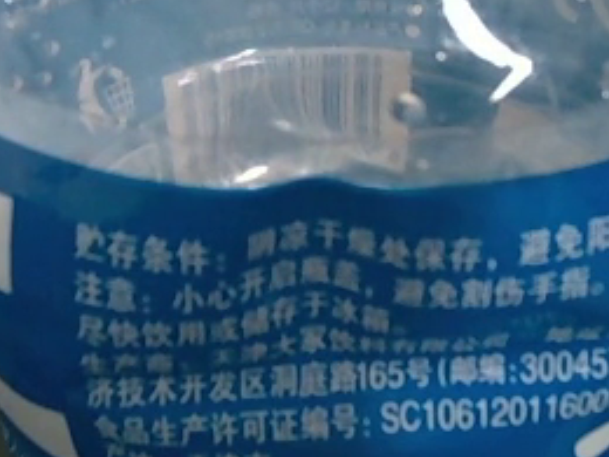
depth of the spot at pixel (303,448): 0.060 m.
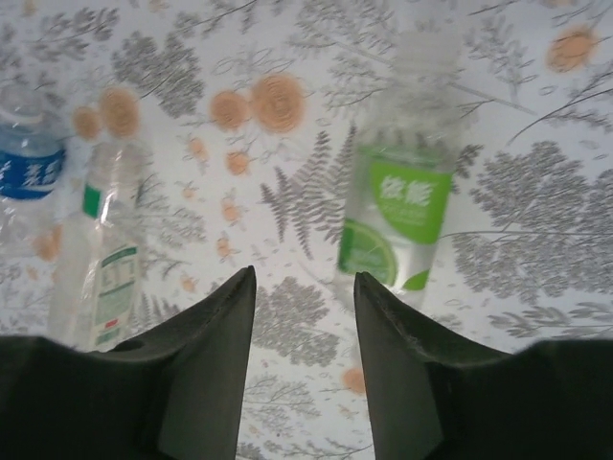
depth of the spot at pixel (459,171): 0.240 m.
